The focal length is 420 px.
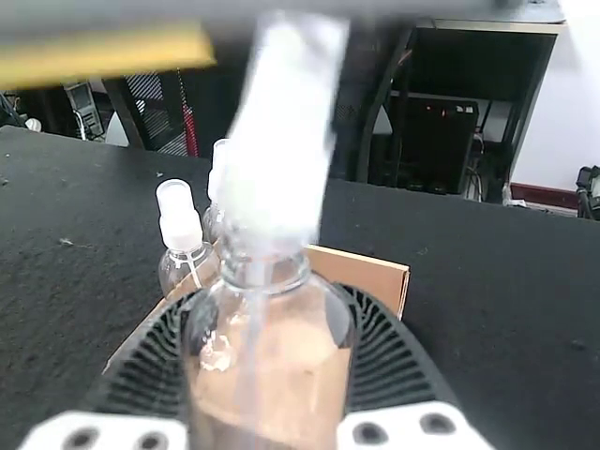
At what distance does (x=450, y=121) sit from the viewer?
1685 millimetres

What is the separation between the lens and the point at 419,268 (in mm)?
357

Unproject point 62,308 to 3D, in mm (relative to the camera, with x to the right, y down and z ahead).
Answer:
(-184, 70, 339)

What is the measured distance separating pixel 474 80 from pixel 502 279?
159.1 cm

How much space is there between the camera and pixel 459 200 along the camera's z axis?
427 mm

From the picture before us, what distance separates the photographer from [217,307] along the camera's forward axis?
0.348 ft

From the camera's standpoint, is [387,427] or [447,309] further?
[447,309]

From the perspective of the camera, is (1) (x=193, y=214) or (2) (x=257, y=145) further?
(1) (x=193, y=214)

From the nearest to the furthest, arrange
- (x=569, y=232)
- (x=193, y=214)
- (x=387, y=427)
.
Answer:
(x=387, y=427), (x=193, y=214), (x=569, y=232)

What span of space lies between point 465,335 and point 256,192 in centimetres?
26.4

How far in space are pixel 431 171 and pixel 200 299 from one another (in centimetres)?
184.3

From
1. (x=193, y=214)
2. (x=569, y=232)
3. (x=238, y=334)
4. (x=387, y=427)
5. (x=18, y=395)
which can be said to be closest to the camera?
(x=387, y=427)

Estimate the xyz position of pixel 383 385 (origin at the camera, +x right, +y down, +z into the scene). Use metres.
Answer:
(0.018, 0.034, 0.087)

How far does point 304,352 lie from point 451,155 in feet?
5.929

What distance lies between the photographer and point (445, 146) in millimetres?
1749

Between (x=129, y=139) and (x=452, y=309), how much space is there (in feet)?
1.875

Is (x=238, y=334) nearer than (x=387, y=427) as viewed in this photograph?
No

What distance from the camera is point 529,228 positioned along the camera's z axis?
390mm

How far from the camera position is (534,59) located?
63.48 inches

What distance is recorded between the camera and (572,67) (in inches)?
61.40

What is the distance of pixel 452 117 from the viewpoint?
5.490 feet

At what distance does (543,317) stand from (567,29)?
1.632 metres

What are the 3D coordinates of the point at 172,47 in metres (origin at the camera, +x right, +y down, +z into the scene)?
(-0.026, -0.036, 0.090)
